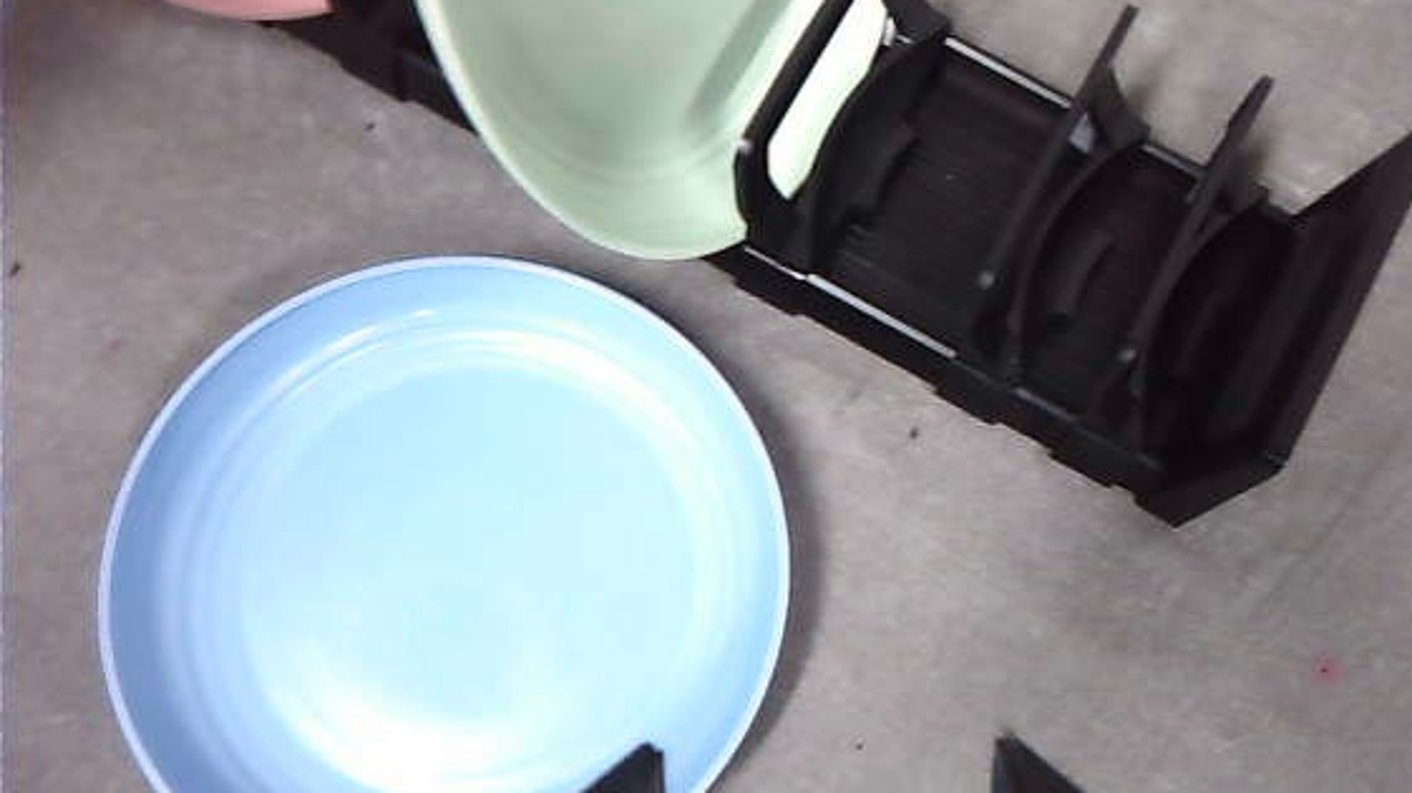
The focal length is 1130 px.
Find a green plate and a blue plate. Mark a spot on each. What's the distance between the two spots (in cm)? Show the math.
Green plate: at (633, 59), depth ≈ 34.3 cm
Blue plate: at (441, 572), depth ≈ 36.2 cm
Offset in the image plane ≈ 16.9 cm
Depth offset = 36.2 - 34.3 = 1.9 cm
Total distance = sqrt(offset in the image plane^2 + depth offset^2) = sqrt(16.9^2 + 1.9^2) = 17.0 cm
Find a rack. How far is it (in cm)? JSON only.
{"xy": [1083, 260], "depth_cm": 39.1}
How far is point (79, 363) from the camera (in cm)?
37.1
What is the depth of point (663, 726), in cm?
35.4
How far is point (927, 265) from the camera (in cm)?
39.5
